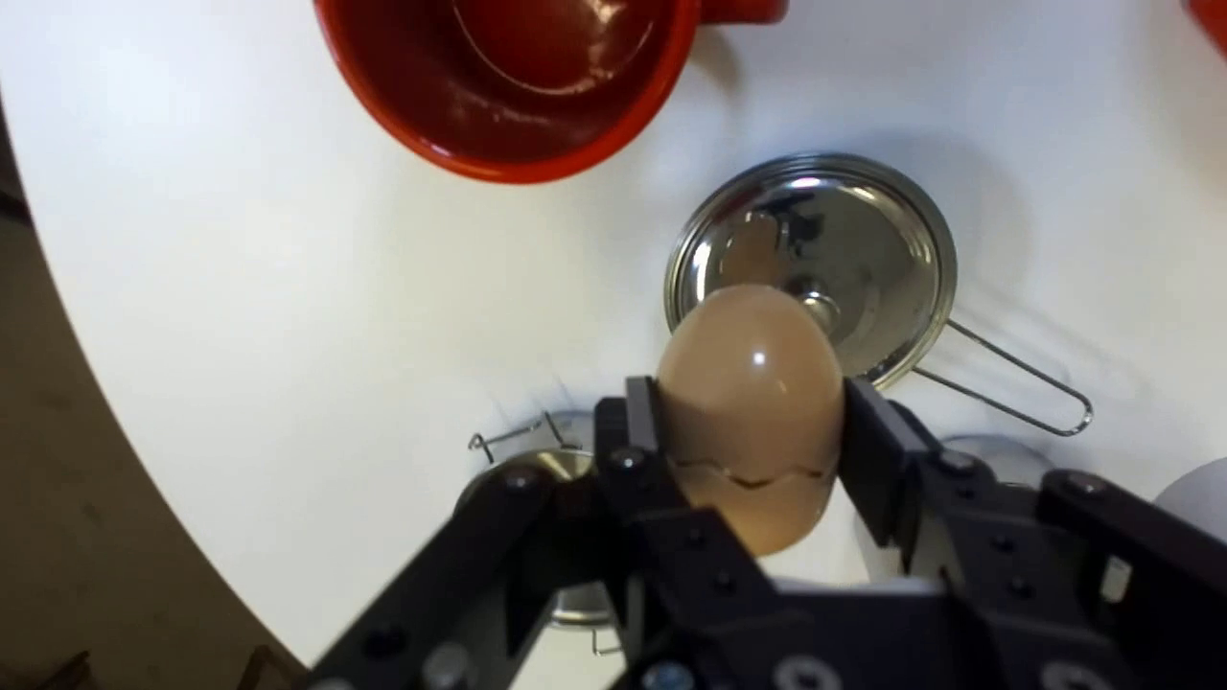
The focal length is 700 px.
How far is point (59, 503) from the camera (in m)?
1.438
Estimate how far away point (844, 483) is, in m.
0.164
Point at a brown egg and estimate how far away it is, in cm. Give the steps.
Location: (748, 377)
Endpoints: (735, 286), (775, 550)
Size in pixels = sqrt((775 - 735)^2 + (550 - 286)^2) = 267 px
Actual size ≈ 6.0 cm
Depth = focal length * actual size / size in pixels = 700 * 6.0 / 267 = 15.7 cm
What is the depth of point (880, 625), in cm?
9.1
